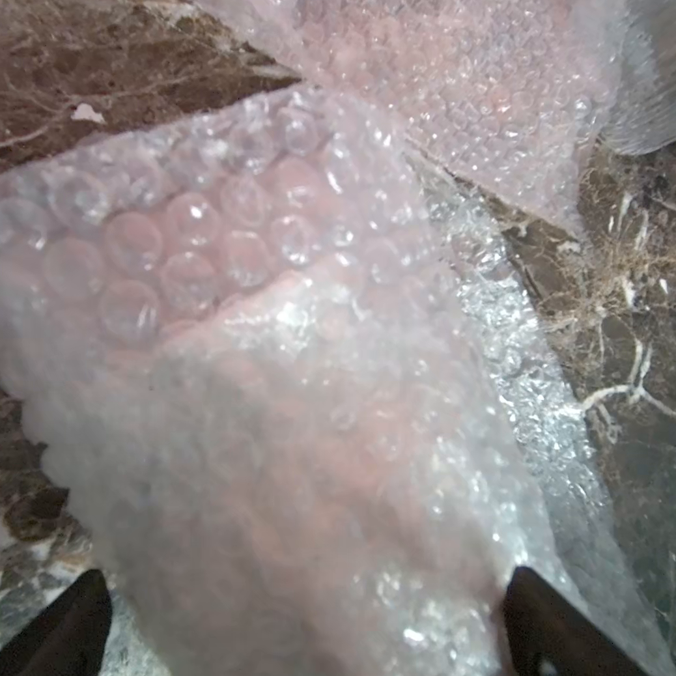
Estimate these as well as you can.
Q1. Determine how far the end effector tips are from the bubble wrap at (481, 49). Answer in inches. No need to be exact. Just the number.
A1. 8

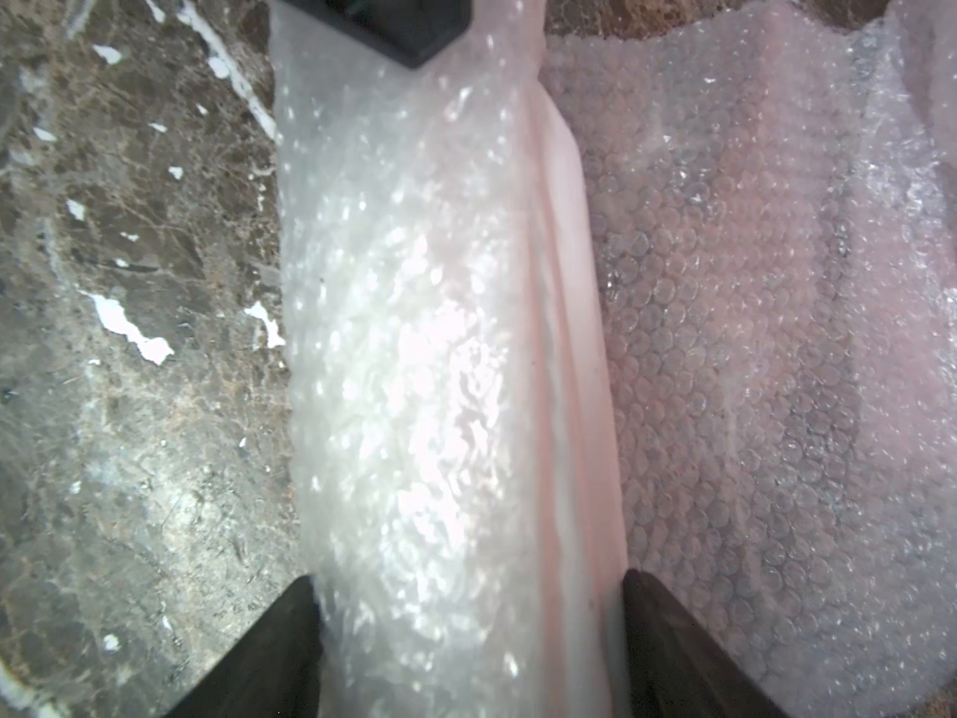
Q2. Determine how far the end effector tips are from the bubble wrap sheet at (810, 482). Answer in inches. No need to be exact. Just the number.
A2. 6

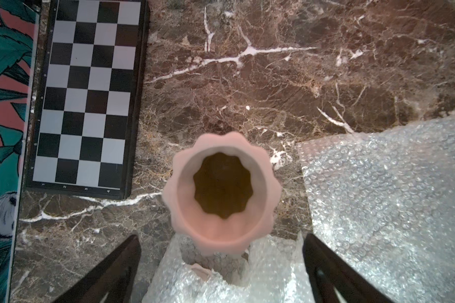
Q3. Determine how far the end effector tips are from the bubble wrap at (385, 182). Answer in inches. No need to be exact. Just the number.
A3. 11

